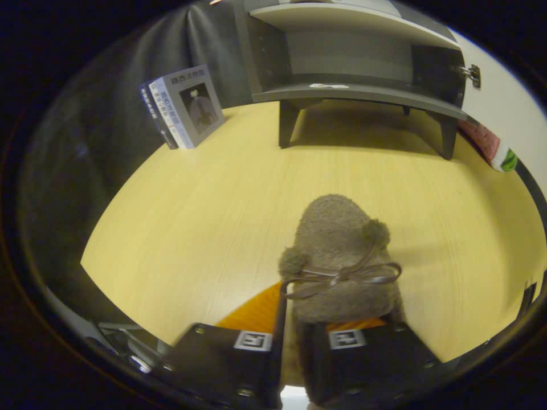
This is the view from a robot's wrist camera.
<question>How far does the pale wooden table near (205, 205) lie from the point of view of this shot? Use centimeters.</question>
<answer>27.9 centimeters.</answer>
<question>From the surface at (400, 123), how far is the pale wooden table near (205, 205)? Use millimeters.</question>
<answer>481 millimeters.</answer>
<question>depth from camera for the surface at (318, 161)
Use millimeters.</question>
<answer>292 millimeters.</answer>
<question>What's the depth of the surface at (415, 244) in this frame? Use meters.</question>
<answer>0.163 meters.</answer>
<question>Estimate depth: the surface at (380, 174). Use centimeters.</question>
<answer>24.4 centimeters.</answer>
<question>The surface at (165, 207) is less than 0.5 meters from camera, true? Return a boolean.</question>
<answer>True</answer>
